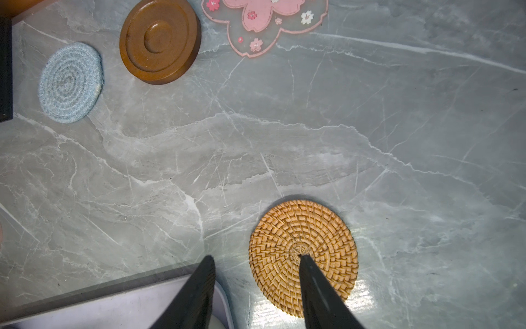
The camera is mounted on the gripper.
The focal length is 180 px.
Operator: Point the gripper at the brown disc at <159, 44>: going by the camera picture, up or down?
Robot: up
Operator: Tell me the sideways offset of the brown disc at <159, 44> relative to the end effector. (Unit: millimetres)
Robot: left by 128 mm
Operator: Vertically, in the tool's frame, how far is it from the tool tip's line to the pink-flower coaster at <256, 19>? (Unit: millimetres)
Robot: up by 130 mm
